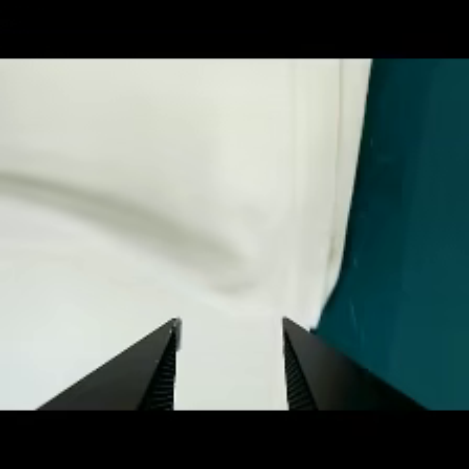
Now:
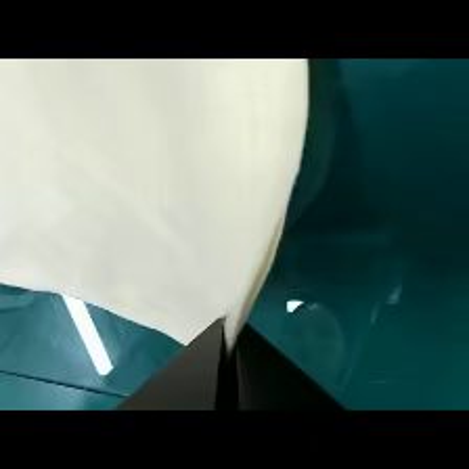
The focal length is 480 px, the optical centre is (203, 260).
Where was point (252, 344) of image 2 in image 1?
on the gripper
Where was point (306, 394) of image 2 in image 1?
on the gripper
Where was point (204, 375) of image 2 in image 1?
on the gripper
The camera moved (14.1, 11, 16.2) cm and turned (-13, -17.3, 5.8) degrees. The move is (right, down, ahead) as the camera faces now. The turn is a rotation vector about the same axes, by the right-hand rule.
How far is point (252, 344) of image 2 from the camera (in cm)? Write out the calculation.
In image 1: it moves with the camera, so can't triangulate
Depth ≈ 14.0 cm
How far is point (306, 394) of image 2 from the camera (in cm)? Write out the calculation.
In image 1: it moves with the camera, so can't triangulate
Depth ≈ 11.1 cm
